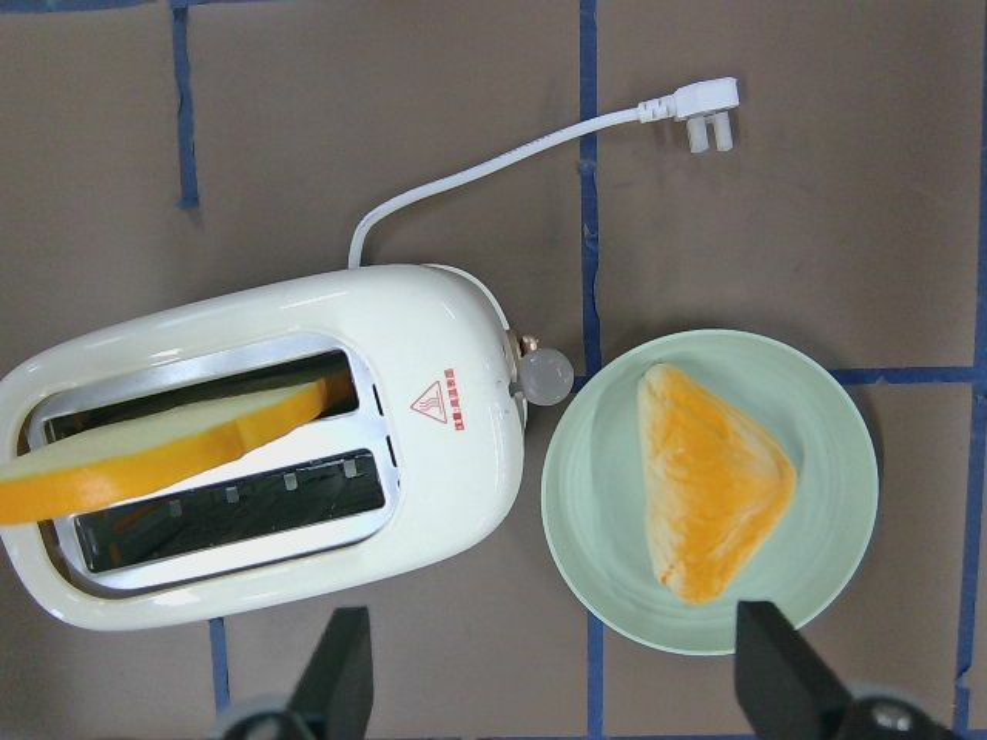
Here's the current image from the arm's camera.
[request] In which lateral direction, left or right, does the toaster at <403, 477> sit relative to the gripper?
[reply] Left.
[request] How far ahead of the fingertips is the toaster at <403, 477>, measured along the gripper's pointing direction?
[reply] 13.3 centimetres.
